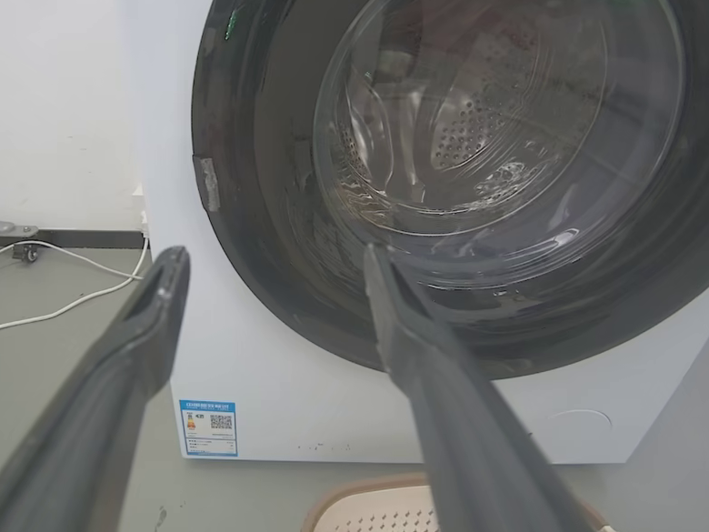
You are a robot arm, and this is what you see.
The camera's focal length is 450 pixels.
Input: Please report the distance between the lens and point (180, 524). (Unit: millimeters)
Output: 568 mm
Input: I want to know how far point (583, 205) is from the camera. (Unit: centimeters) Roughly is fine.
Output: 46 cm
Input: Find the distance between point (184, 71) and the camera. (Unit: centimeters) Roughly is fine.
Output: 32 cm
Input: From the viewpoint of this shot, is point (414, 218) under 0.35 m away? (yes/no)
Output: No
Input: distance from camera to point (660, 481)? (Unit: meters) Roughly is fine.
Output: 0.70 m
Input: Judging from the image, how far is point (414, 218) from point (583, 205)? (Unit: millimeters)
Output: 157 mm
